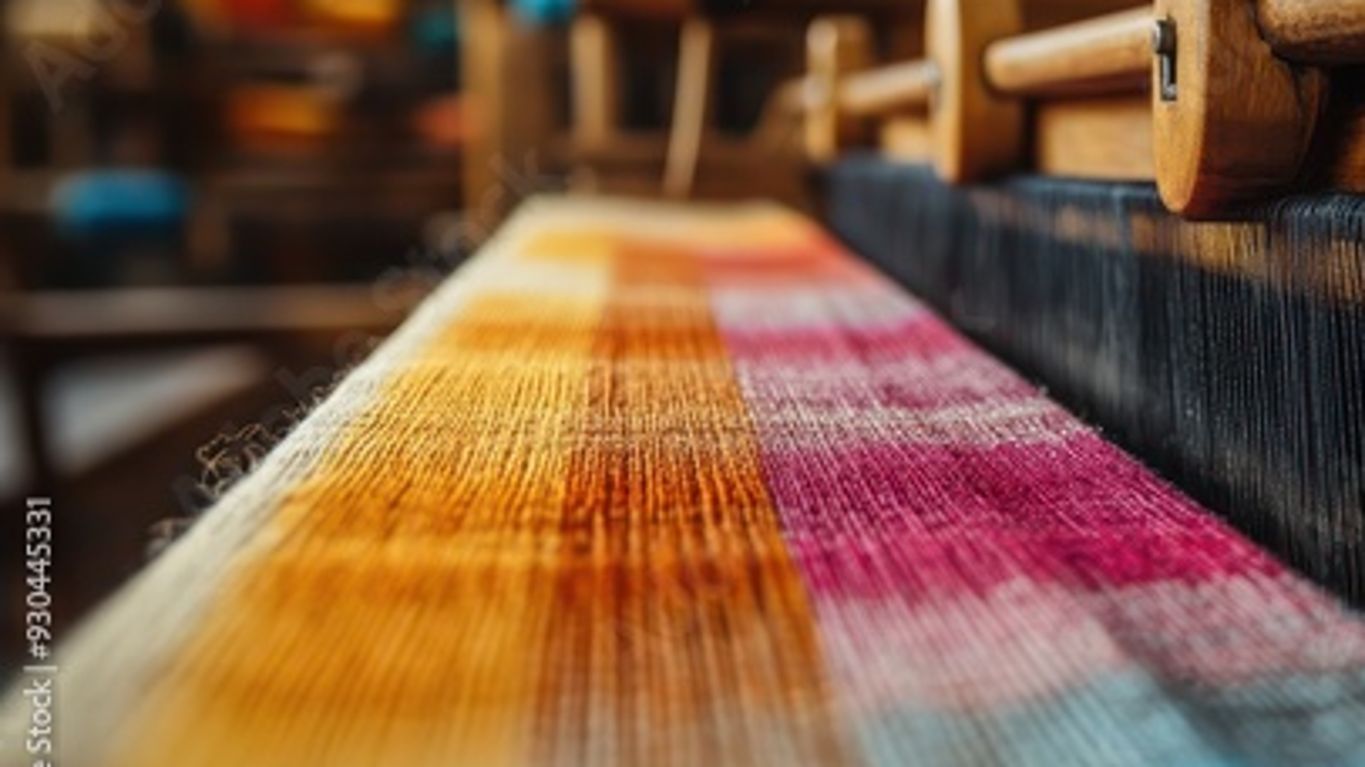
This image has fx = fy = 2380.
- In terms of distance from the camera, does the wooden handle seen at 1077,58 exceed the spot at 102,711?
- Yes.
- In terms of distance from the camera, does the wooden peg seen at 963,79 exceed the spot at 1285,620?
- Yes.
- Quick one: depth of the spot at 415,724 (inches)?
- Roughly 29.7in.
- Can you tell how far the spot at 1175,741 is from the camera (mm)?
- Roughly 757mm.
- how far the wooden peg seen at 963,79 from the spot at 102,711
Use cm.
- Roughly 74.6cm.
